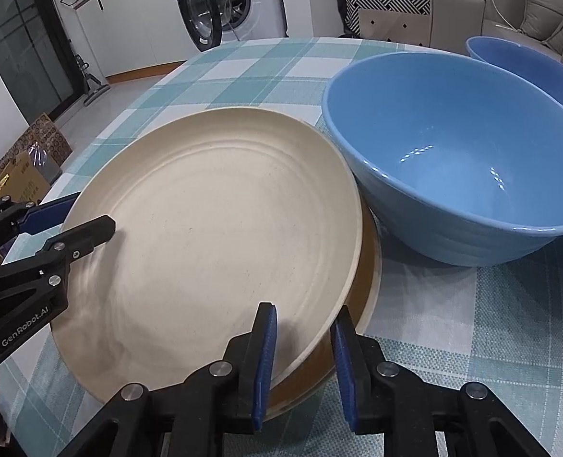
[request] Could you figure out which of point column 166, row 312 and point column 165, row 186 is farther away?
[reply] Point column 165, row 186
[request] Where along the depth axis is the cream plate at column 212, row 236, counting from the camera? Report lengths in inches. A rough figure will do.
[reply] 7 inches
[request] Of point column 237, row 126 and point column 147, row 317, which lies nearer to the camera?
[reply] Point column 147, row 317
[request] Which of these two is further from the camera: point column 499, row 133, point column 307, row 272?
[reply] Point column 499, row 133
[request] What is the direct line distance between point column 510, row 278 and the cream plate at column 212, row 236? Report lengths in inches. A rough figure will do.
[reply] 8 inches
